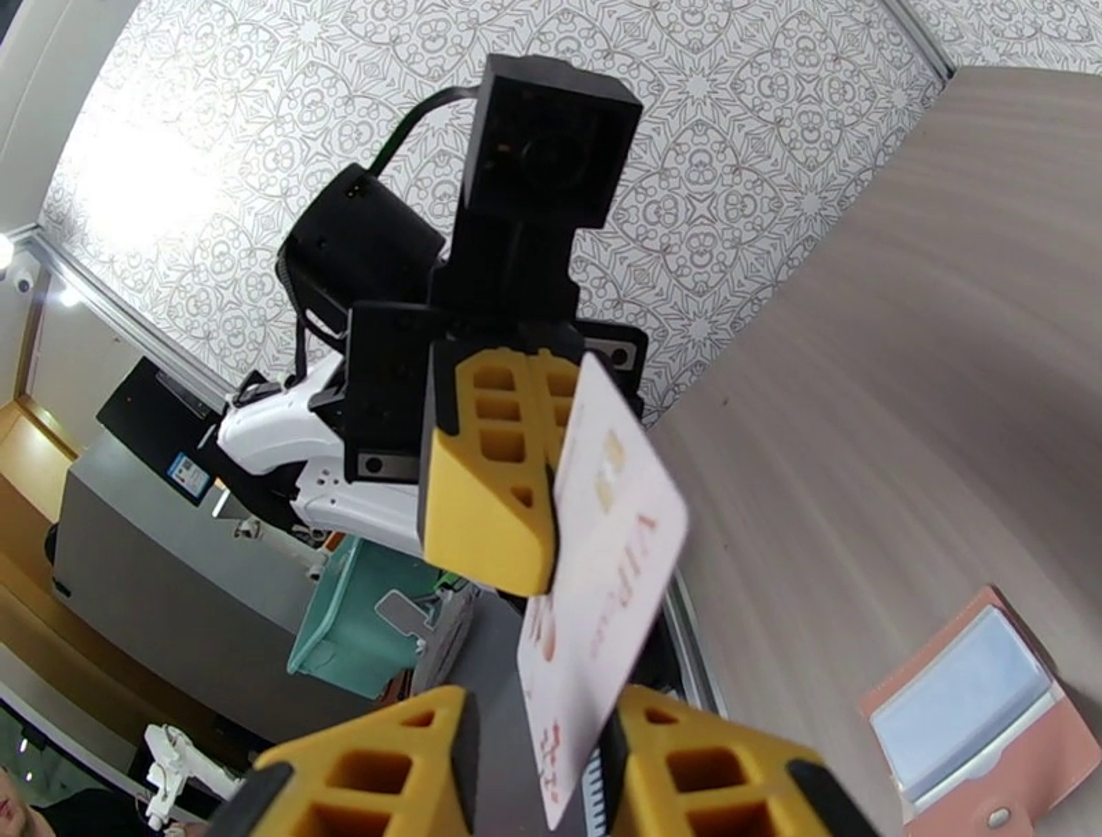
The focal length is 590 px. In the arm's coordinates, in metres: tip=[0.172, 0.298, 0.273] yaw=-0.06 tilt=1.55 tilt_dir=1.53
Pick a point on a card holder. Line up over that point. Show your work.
Card holder: pixel (985, 739)
Where the gripper would land: (572, 718)
Offset right in the picture ≈ 0.028 m
Offset up in the picture ≈ 0.030 m (measured parallel to the ground, though from here the point appears below the landing spot)
Picture right, in the arm's axes = (cos(yaw), sin(yaw)) = (cos(-0.06), sin(-0.06)) = (0.998, -0.060)
Picture up, in the arm's axes = (-sin(yaw), cos(yaw)) = (0.060, 0.998)
Move = offset right × picture right + offset up × picture up = 0.028 × (0.998, -0.060) + 0.030 × (0.060, 0.998) = (0.030, 0.028) m
Target = tip + move = (0.172, 0.298) + (0.030, 0.028) = (0.202, 0.326) m
Length of the move = √(0.030² + 0.028²) = 0.041 m
Lined up before moving (within 0.02 m)? 0.041 ≥ 0.02, so no
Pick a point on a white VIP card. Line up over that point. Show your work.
White VIP card: pixel (617, 501)
Where the gripper would land: (572, 718)
Offset right in the picture ≈ 0.031 m
Offset up in the picture ≈ 0.016 m
Picture right, in the arm's axes = (cos(yaw), sin(yaw)) = (cos(-0.06), sin(-0.06)) = (0.998, -0.060)
Picture up, in the arm's axes = (-sin(yaw), cos(yaw)) = (0.060, 0.998)
Move = offset right × picture right + offset up × picture up = 0.031 × (0.998, -0.060) + 0.016 × (0.060, 0.998) = (0.032, 0.014) m
Target = tip + move = (0.172, 0.298) + (0.032, 0.014) = (0.204, 0.312) m
Length of the move = √(0.032² + 0.014²) = 0.035 m
Lined up before moving (within 0.02 m)? 0.035 ≥ 0.02, so no
